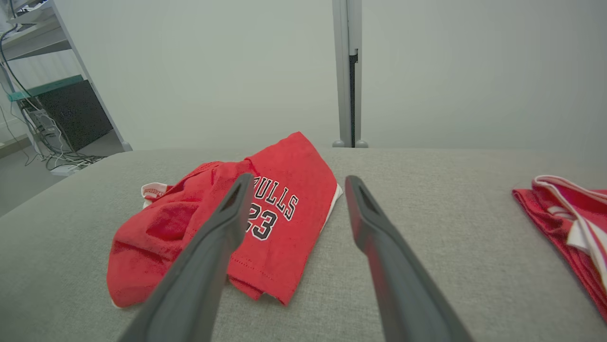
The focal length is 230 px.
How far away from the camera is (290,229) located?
22.4cm

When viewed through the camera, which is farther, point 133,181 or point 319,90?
point 319,90

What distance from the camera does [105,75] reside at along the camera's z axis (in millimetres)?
864

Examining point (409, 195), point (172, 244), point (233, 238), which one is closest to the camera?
point (233, 238)

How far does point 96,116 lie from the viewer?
1.914 metres

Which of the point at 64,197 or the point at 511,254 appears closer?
the point at 511,254

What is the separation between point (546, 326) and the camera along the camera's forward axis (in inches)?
6.12

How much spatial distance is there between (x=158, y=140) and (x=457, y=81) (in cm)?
107.5

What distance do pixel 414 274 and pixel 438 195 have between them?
258 millimetres

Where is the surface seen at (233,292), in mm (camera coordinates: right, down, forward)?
(-63, 113, 209)

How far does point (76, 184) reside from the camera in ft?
1.505

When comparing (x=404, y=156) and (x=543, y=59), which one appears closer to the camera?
(x=404, y=156)

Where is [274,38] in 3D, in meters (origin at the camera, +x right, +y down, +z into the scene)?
(-0.076, -0.353, 0.628)

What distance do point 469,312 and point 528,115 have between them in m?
0.614

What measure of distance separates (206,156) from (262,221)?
313 millimetres

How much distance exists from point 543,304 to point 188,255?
25.5 cm

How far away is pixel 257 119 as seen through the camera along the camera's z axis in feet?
2.547

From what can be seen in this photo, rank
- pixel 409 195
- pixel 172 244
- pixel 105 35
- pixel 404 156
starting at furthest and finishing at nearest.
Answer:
pixel 105 35
pixel 404 156
pixel 409 195
pixel 172 244

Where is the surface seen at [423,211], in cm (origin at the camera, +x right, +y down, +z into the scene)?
(13.7, 4.9, 26.2)

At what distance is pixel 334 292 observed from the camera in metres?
0.197

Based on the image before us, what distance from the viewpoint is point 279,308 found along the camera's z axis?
0.193 metres

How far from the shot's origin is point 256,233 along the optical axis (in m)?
0.213
